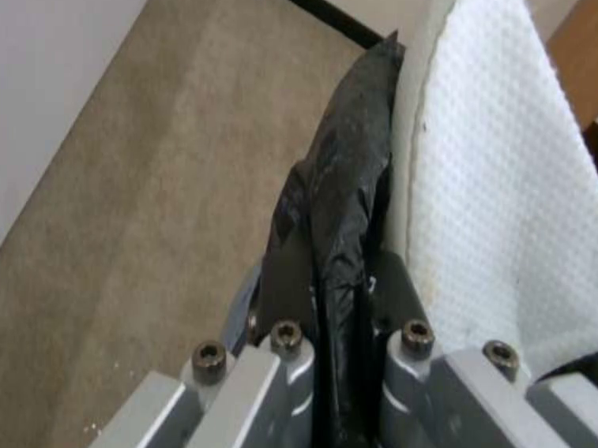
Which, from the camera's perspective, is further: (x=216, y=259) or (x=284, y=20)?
(x=284, y=20)

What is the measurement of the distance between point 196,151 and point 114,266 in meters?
0.26

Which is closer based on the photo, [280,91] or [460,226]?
[460,226]

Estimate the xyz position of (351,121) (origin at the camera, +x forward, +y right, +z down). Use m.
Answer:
(0.122, 0.016, -0.024)

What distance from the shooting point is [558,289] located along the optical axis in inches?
5.43

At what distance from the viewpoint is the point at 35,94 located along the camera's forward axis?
0.53m

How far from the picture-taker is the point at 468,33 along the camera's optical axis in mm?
114

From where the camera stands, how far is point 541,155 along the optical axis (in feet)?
0.41

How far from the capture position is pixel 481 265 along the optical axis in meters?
0.13

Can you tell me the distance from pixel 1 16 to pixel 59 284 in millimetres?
269

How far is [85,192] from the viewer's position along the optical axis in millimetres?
632

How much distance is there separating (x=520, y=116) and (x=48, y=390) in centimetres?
56.2

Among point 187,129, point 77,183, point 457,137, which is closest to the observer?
point 457,137

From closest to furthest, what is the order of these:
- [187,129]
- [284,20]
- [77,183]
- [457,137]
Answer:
[457,137] < [77,183] < [187,129] < [284,20]

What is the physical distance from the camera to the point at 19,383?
472mm

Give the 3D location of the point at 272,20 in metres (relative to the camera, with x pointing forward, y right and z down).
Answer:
(1.139, -0.076, -0.443)

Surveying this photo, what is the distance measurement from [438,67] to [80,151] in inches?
27.28

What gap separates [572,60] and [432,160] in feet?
4.33

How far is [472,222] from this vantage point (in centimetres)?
12.6

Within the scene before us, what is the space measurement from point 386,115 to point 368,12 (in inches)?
48.53

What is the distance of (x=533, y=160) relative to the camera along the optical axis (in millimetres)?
126

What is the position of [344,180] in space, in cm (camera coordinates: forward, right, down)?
(11.3, 1.3, -0.9)

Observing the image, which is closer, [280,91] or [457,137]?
[457,137]
